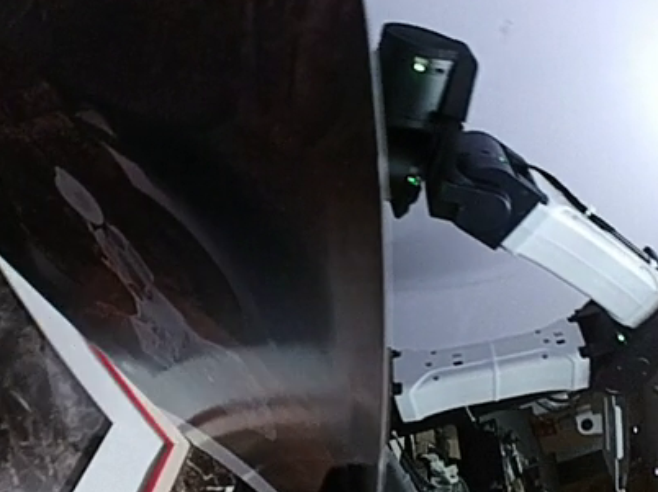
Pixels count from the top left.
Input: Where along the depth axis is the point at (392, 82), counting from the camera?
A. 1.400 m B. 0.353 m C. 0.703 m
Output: B
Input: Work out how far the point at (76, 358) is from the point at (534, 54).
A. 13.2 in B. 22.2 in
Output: B
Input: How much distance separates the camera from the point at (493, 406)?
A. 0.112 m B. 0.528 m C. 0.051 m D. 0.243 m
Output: B
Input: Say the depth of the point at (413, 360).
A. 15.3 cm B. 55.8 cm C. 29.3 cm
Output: B
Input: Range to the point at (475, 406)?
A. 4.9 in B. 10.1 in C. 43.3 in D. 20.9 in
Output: D
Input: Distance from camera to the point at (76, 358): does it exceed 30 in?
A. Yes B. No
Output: B
